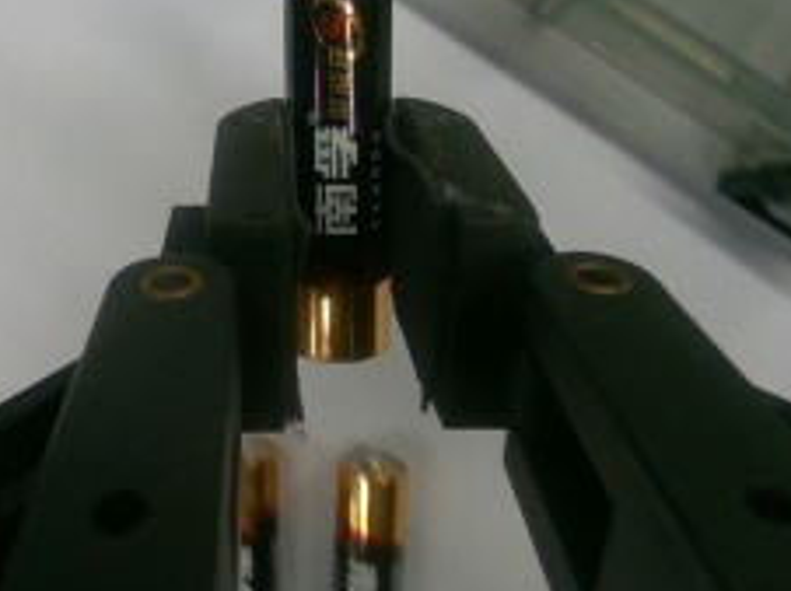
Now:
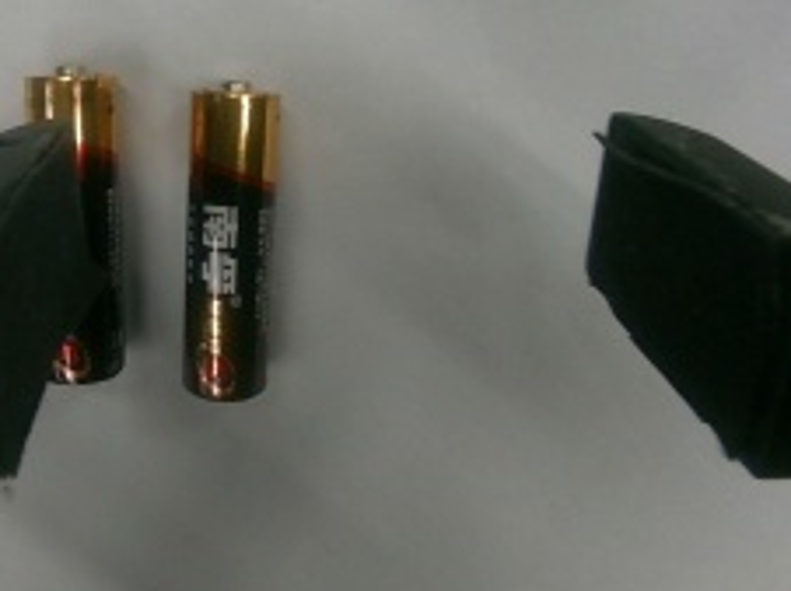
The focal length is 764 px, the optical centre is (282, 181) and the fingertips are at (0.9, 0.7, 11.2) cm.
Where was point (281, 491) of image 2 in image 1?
out of view
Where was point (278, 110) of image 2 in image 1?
[406, 483]
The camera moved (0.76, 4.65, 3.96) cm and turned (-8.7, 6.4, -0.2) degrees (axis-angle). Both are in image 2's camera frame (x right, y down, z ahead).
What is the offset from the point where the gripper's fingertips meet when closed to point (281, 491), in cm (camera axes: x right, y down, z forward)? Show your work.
Match in image 1: out of view, so can't triangulate
Depth ≈ 13.7 cm
Right of the camera = (x - centre x) · depth / focal length = (281 - 282) · 13.7 / 764 = 0.0 cm
Down from the camera = (y - centre y) · depth / focal length = (491 - 181) · 13.7 / 764 = 5.6 cm
Offset = (right, down, depth) - fingertips = (0.0, 5.6, 13.7) - (0.9, 0.7, 11.2) = (-0.9, 4.9, 2.5) cm
Would the fingertips close on that exact spot? no
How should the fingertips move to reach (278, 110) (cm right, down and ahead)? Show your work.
Match in image 1: (406, 483)
Lens distortion: small
Without the rotation = (406, 483) rotated by (8.7, -6.4, 0.2) degrees = (315, 353)
Parallax in y = 353 - 110 = 243 px
Pixels from centre = 353 - 181 = 172 px
Depth = (focal length · move down - pixels from centre · move ahead) / parallax = (764 · 4.65 - 172 · 3.96) / 243 = (3552.6 - 681.12) / 243 = 2871.48 / 243 = 11.8 cm
Right of the camera = (x - centre x) · depth / focal length = (278 - 282) · 11.8 / 764 = -0.1 cm
Down from the camera = (y - centre y) · depth / focal length = (110 - 181) · 11.8 / 764 = -1.1 cm
Offset = (right, down, depth) - fingertips = (-0.1, -1.1, 11.8) - (0.9, 0.7, 11.2) = (-1.0, -1.8, 0.6) cm
Would the fingertips close on that exact spot? maybe
